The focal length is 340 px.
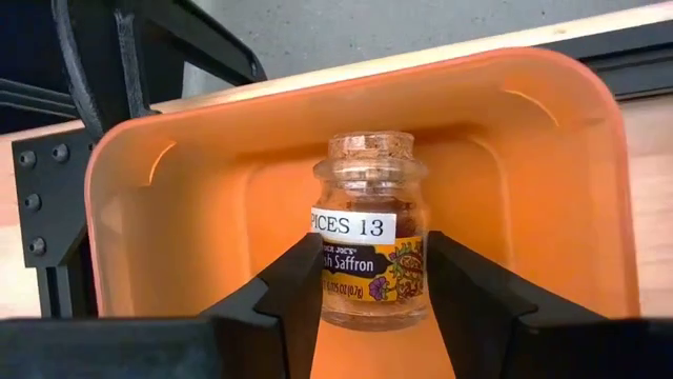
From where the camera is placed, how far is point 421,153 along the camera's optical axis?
13.1 cm

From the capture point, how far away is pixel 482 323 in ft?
0.22

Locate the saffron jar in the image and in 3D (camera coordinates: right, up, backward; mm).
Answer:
(367, 247), at (8, -15, -92)

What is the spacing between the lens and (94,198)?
9.6 cm

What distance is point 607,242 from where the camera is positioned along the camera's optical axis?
0.251 feet

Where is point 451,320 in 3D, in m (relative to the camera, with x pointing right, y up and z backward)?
(0.027, -0.031, -0.082)

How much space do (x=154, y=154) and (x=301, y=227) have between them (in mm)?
64

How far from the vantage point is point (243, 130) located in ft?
0.35

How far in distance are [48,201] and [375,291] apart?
15.3cm

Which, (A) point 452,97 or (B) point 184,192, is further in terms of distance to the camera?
(B) point 184,192

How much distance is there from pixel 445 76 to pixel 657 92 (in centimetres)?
7.8

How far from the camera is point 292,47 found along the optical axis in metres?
0.98

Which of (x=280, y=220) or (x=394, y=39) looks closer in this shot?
(x=280, y=220)

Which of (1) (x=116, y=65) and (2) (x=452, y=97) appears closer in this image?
(2) (x=452, y=97)

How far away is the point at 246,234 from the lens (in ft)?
0.51

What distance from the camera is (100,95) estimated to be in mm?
119

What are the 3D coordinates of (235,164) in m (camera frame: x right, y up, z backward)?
(-0.044, 0.012, -0.145)

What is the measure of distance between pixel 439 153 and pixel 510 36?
0.05 metres
